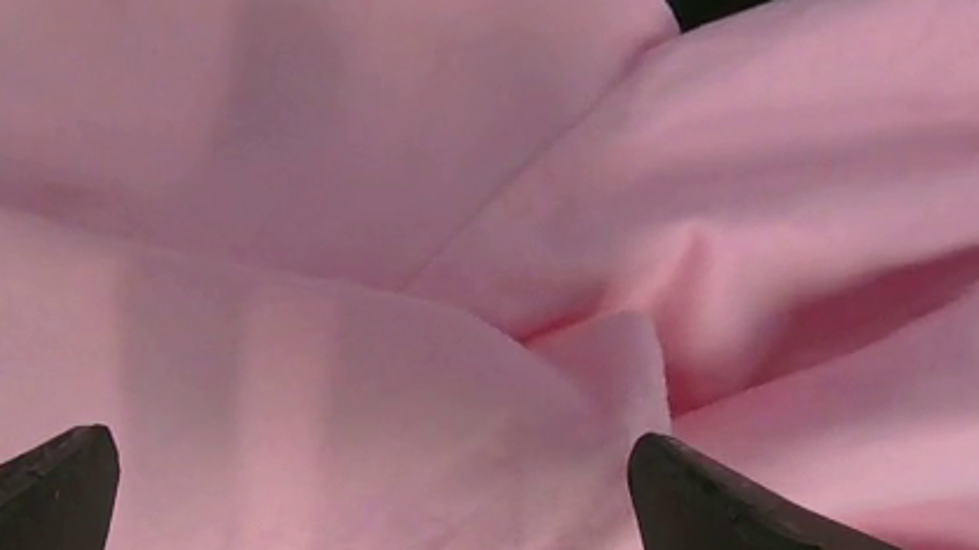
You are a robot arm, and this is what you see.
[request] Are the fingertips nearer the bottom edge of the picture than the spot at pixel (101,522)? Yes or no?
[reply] no
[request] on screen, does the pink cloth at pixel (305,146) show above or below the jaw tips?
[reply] above
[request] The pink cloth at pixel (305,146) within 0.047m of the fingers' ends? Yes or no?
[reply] no
